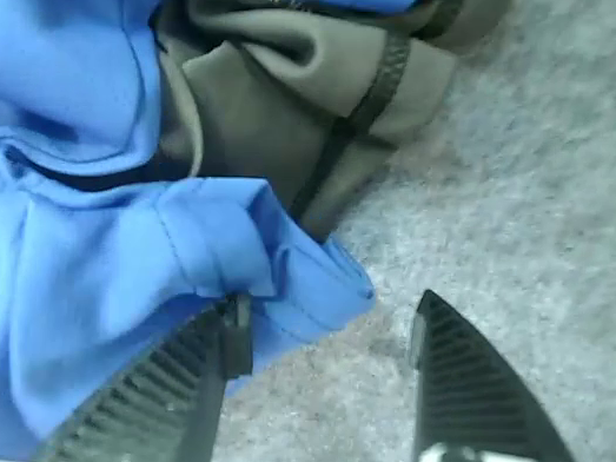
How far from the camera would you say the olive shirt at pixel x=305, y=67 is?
12.1 centimeters
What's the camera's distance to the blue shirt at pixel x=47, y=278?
9.6 centimeters
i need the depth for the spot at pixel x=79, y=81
9.2 centimeters
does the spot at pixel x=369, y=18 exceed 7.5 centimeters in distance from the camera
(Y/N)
Y
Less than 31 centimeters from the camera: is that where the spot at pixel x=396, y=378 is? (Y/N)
Y
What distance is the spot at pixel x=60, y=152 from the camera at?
10.1 centimeters
